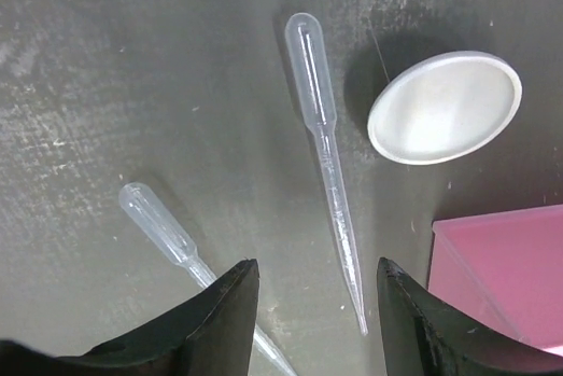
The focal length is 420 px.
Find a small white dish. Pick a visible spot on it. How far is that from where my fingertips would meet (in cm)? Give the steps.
Where the fingertips would meet: at (316, 270), depth ≈ 14.9 cm
Small white dish: at (452, 101), depth ≈ 15.0 cm
Forward = object depth - fingertip depth = 15.0 - 14.9 = 0.1 cm
Right of the fingertips ≈ 4.9 cm
Down from the fingertips ≈ -6.0 cm
Distance = √(forward² + right² + down²) = √(0.1² + 4.9² + (-6.0)²) = 7.7 cm
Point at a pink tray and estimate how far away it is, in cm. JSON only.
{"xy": [538, 274], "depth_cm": 15.8}
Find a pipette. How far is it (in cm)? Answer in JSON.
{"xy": [301, 32], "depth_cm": 13.8}
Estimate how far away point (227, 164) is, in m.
0.159
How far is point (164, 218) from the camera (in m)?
0.166
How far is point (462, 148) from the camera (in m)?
0.164
